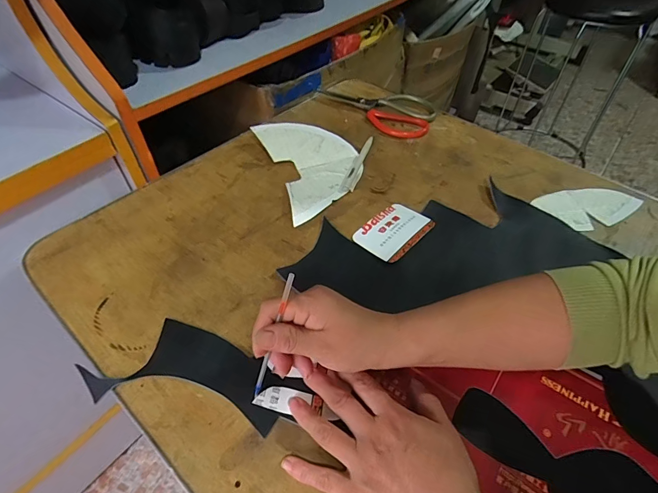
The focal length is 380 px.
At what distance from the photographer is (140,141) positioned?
483 mm

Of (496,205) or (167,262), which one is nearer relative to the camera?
(167,262)

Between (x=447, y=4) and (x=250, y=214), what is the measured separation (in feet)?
3.237

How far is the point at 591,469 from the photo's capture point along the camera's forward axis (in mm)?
287

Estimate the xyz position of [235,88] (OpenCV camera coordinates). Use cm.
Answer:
(-15.4, -26.1, 62.9)

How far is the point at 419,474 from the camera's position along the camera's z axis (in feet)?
0.821

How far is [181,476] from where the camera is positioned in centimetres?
28.6

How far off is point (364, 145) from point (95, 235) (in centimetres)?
36.9

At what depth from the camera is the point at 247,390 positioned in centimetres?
32.7

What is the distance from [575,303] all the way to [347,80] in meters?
0.561

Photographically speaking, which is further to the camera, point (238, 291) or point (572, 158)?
point (572, 158)

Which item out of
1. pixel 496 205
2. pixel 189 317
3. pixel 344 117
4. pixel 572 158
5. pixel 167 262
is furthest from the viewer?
pixel 572 158

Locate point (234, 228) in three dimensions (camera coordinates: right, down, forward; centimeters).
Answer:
(-11.3, -2.2, 45.7)

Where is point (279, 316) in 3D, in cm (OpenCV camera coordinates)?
(-3.7, 5.2, 28.1)

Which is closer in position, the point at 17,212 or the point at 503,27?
the point at 17,212

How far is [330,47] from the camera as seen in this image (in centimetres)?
68.6

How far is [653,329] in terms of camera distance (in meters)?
0.264

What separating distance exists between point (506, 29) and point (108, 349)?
60.77 inches

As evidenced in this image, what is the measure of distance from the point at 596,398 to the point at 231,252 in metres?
0.374

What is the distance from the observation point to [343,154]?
1.797 feet

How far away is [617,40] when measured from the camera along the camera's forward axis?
2046mm

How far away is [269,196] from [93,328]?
24.3cm

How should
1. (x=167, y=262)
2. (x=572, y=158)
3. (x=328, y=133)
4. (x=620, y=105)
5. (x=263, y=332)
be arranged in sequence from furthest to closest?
(x=620, y=105)
(x=572, y=158)
(x=328, y=133)
(x=167, y=262)
(x=263, y=332)
